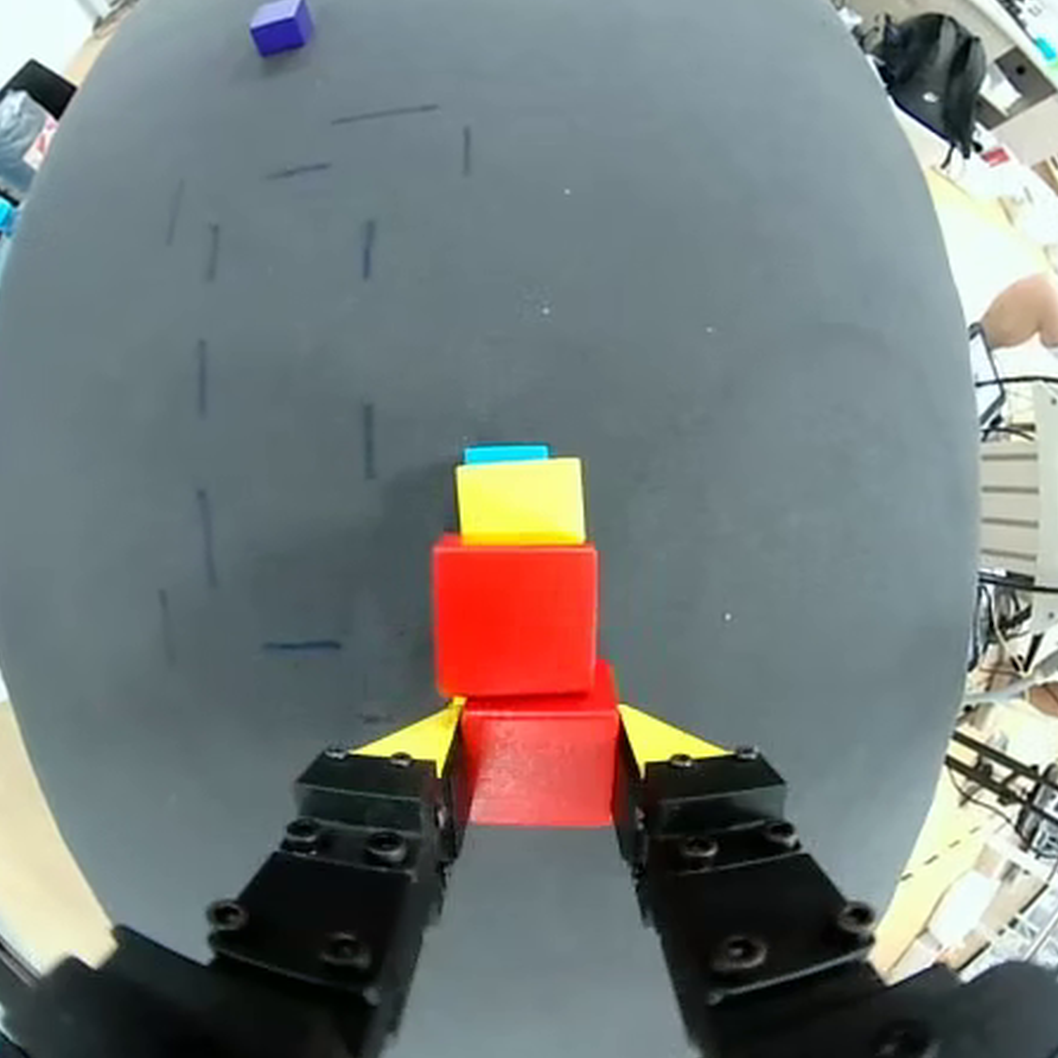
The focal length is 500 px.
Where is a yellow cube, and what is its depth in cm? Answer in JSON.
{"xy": [511, 501], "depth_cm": 12.1}
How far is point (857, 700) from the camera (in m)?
0.239
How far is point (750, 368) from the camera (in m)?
0.218
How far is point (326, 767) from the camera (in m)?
0.074
